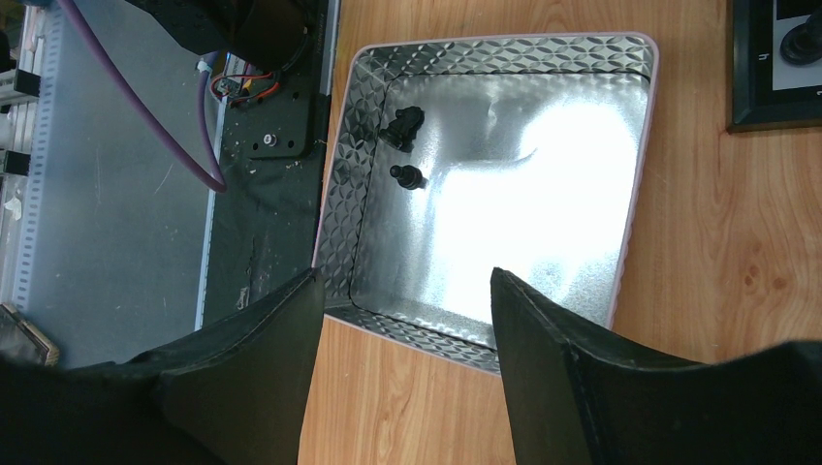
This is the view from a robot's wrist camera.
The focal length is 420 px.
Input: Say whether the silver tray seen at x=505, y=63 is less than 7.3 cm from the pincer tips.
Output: no
